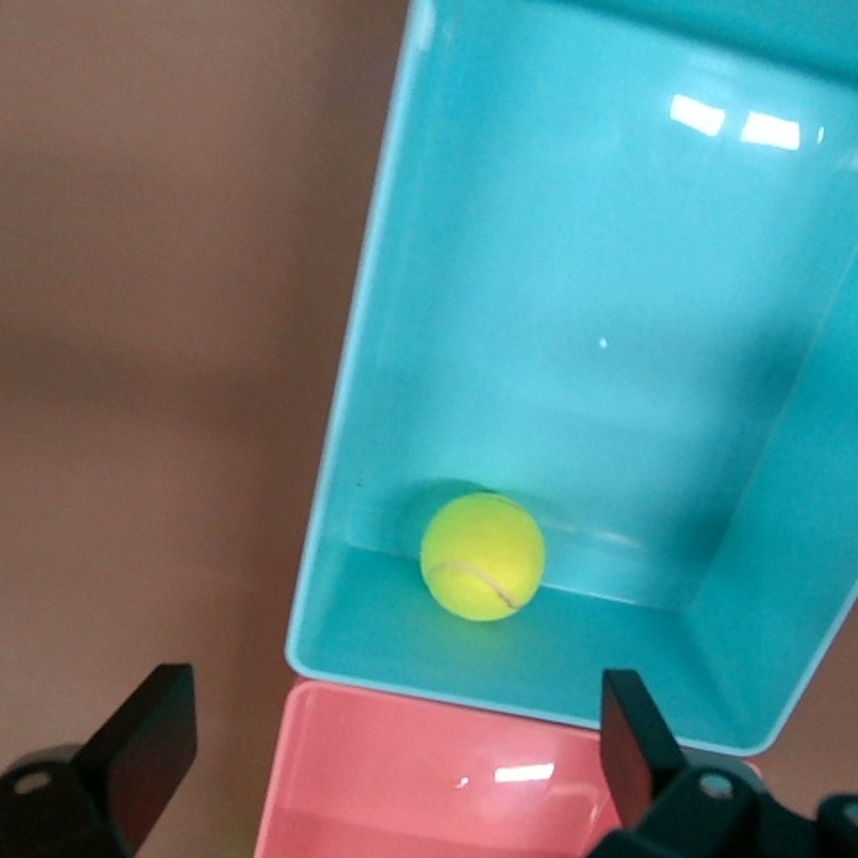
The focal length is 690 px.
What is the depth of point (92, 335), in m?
0.355
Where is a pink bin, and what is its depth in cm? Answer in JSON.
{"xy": [445, 805], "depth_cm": 48.6}
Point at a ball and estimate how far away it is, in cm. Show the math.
Pixel: (485, 558)
Edge pixels: (482, 494), (482, 622)
Span in pixels = 622 - 494 = 128 px
Real span: about 6.6 cm
Distance from the camera = focal length * real span / span in pixels = 690 * 6.6 / 128 = 35.6 cm
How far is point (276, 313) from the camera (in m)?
0.352
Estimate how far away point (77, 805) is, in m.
0.102
